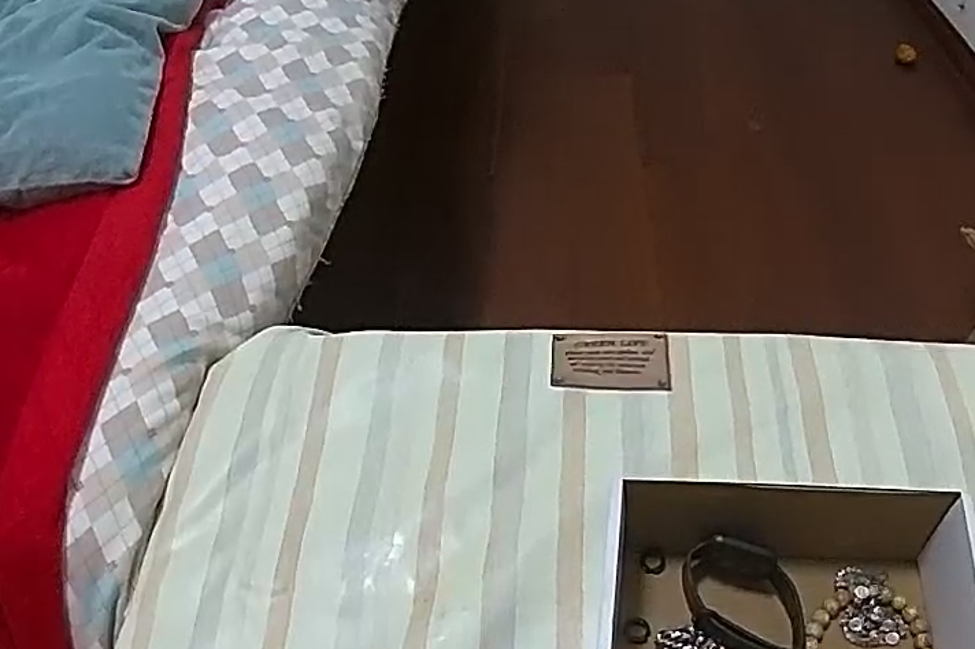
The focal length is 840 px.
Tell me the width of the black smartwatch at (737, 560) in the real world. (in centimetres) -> 7.5 centimetres
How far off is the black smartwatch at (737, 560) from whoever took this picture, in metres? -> Depth: 0.427 metres.
